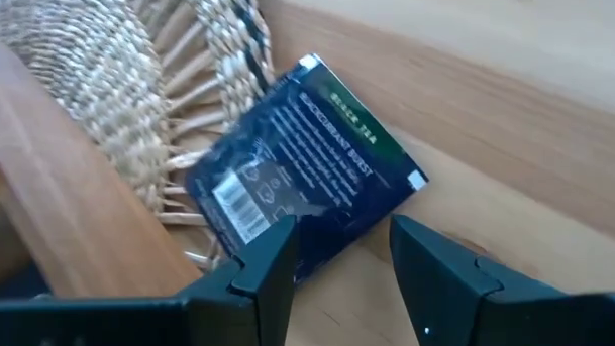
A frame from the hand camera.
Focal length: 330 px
### Measure how much further back the spot at pixel 218,258 is relative to the spot at pixel 451,49. (in metres) Digits only.
0.023

### 0.3 m — is the dark blue tea sachet at 303,161 closer than that to the camera? Reply YES or NO.
YES

### Report the depth value at the spot at pixel 308,254. (in metres) Digits only.
0.117

### How far would I have to move to get from the spot at pixel 218,258 to the dark blue tea sachet at 303,161 in a straight line, in metres? Digits only.
0.058

### Please tell me the depth of the spot at pixel 345,249 as seen from the camera. (in metres) Digits only.
0.123

